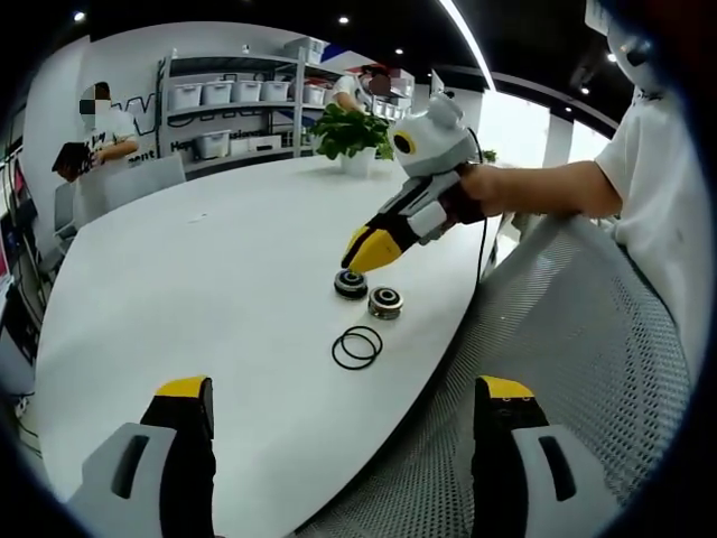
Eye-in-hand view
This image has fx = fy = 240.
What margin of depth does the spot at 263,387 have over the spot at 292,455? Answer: 0.049 m.
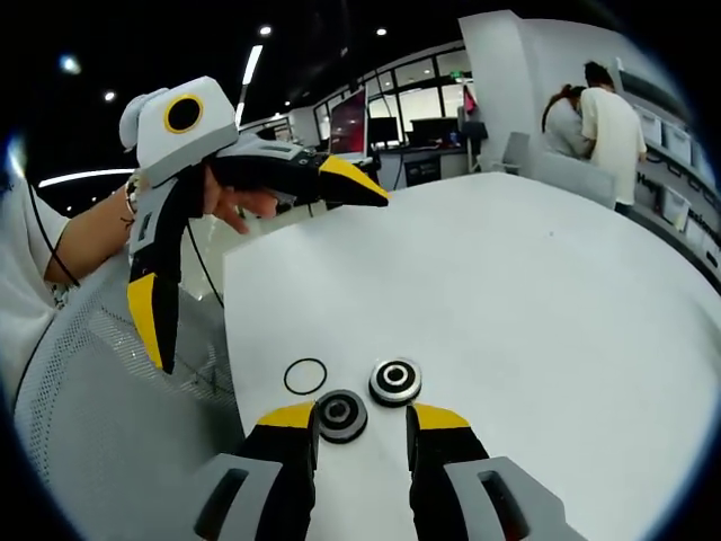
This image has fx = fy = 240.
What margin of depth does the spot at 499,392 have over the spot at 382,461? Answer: 0.024 m.
